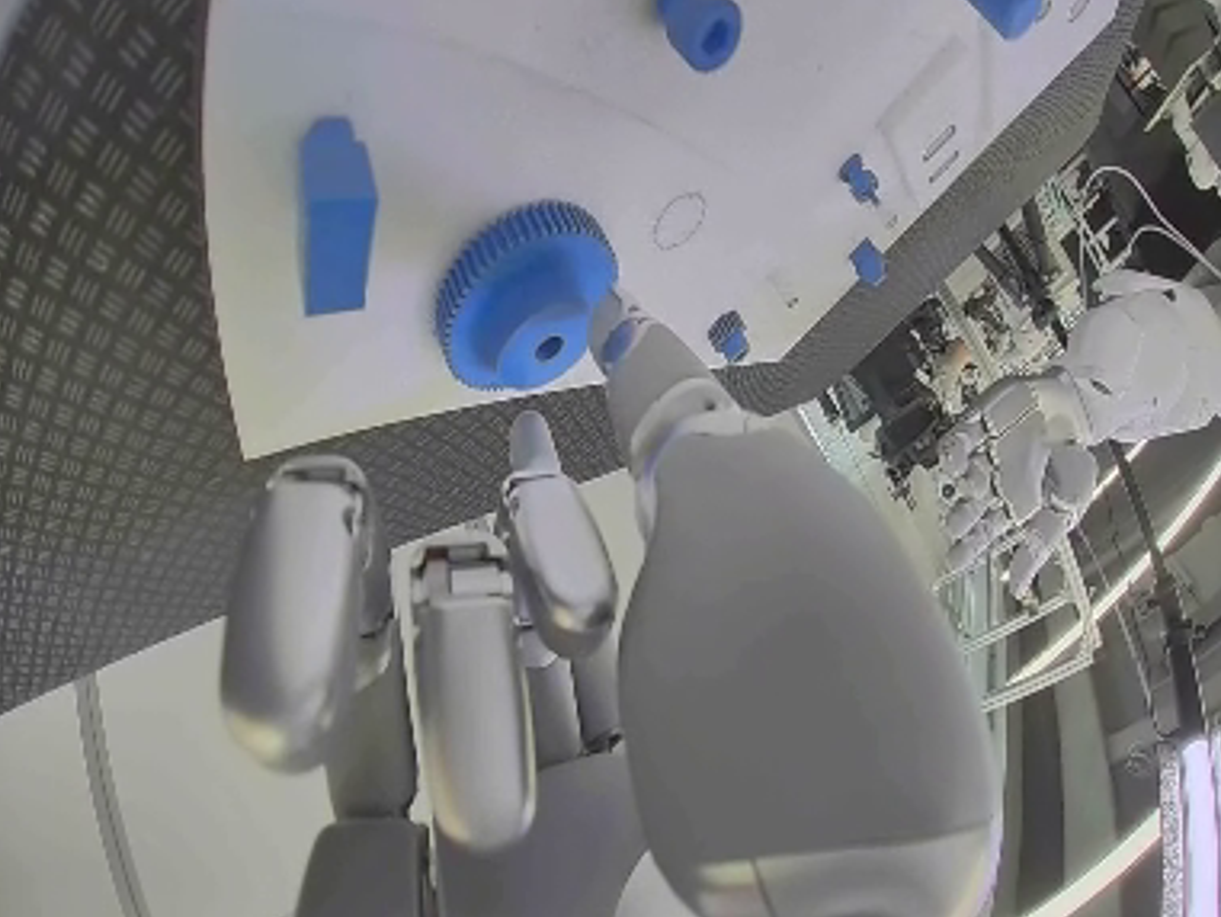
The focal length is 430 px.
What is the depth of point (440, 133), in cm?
7.6
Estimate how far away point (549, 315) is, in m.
0.119
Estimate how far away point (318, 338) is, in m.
0.098
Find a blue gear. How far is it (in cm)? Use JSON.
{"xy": [517, 302], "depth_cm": 11.3}
